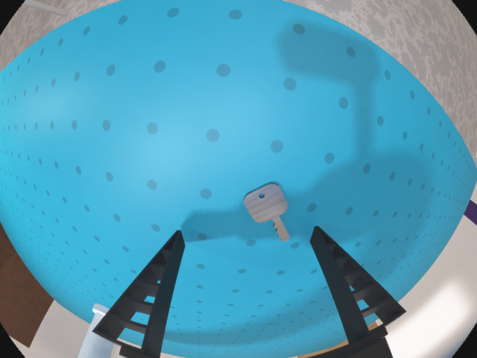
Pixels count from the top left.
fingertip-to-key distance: 3.2 cm
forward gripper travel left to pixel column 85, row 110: 0.8 cm
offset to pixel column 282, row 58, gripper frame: Right by 1.8 cm, up by 12.8 cm, forward by 1.0 cm
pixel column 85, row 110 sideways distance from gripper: Left by 12.7 cm
